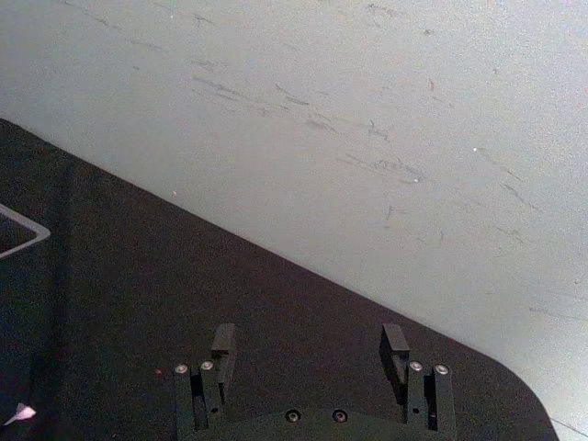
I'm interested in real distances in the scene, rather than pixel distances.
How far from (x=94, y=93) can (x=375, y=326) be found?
44.6 cm

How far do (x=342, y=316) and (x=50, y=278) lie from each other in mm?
284

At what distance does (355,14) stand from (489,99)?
15.1 cm

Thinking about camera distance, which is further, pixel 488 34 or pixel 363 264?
pixel 363 264

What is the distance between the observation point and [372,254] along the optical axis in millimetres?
426

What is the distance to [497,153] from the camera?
35.2cm

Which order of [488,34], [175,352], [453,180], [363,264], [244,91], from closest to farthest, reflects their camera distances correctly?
[175,352] → [488,34] → [453,180] → [244,91] → [363,264]

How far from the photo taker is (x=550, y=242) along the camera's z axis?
368 millimetres

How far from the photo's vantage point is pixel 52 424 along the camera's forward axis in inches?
8.93

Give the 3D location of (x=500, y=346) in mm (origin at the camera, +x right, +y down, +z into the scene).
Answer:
(247, 150, 425)

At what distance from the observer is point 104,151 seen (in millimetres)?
480

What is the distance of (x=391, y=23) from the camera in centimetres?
33.7

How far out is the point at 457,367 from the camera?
1.300ft

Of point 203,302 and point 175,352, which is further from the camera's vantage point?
point 203,302

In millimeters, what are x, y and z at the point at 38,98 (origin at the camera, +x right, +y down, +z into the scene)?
(-340, -164, 480)

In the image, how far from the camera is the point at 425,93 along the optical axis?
1.149 ft

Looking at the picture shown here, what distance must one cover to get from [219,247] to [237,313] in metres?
0.098

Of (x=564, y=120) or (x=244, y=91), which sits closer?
(x=564, y=120)

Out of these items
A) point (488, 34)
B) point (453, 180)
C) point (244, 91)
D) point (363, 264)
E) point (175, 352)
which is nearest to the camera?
point (175, 352)

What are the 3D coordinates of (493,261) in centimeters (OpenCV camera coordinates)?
(22.0, 4.4, 39.1)

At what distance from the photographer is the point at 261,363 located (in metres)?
0.318

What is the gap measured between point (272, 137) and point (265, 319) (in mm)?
199

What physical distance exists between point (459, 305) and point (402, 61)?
27.8 centimetres
